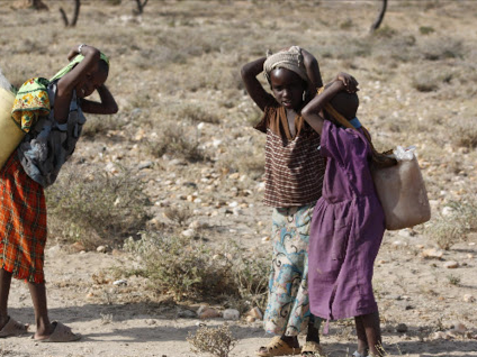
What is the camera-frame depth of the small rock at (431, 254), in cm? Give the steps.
Opposite edges: (420, 253), (443, 254)
True span across the line of sight ≈ 18.5 cm
Apparent span = sqrt((443 - 420)^2 + (254 - 253)^2) = 23 px
Focal length ≈ 1410 px
Distance from the camera = focal length * true span / apparent span = 1410 * 18.5 / 23 = 1134.1 cm
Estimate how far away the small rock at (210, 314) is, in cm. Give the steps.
Opposite edges: (197, 314), (220, 312)
True span across the line of sight ≈ 14.6 cm
Apparent span = sqrt((220 - 197)^2 + (314 - 312)^2) = 23 px
Distance from the camera = focal length * true span / apparent span = 1410 * 14.6 / 23 = 895.0 cm
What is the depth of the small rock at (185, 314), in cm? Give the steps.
Opposite edges: (176, 314), (196, 314)
True span across the line of sight ≈ 12.7 cm
Apparent span = 196 - 176 = 20 px
Distance from the camera = focal length * true span / apparent span = 1410 * 12.7 / 20 = 895.4 cm
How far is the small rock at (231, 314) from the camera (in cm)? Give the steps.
Opposite edges: (222, 314), (240, 314)
True span across the line of sight ≈ 11.4 cm
Apparent span = 240 - 222 = 18 px
Distance from the camera = focal length * true span / apparent span = 1410 * 11.4 / 18 = 893.0 cm
